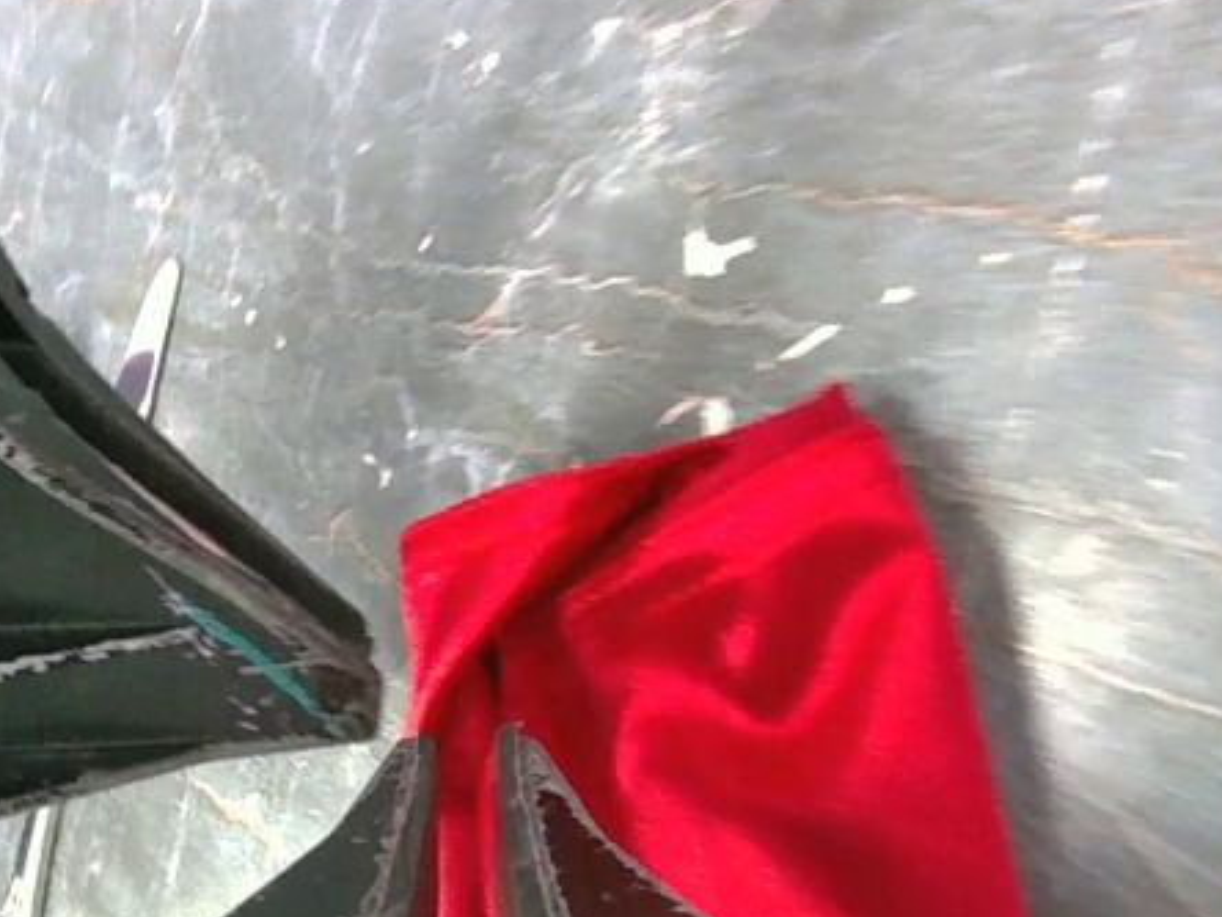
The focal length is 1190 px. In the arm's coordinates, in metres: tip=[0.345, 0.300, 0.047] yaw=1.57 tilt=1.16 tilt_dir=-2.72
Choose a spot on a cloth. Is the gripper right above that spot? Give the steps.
Cloth: pixel (675, 607)
Going straight down, the gripper lands at: (644, 759)
Error right in the picture: about 0.017 m
Error up in the picture: about 0.020 m
Picture right, in the arm's axes = (cos(yaw), sin(yaw)) = (cos(1.57), sin(1.57)) = (0.001, 1.000)
Picture up, in the arm's axes = (-sin(yaw), cos(yaw)) = (-1.000, 0.001)
Move = error right * picture right + error up * picture up = 0.017 * (0.001, 1.000) + 0.020 * (-1.000, 0.001) = (-0.020, 0.017) m
New position = tip + move = (0.345, 0.300) + (-0.020, 0.017) = (0.325, 0.317) m
Length of the move = sqrt((-0.020)^2 + 0.017^2) = 0.026 m
Lined up (within 0.02 m)? 0.026 >= 0.02, so no
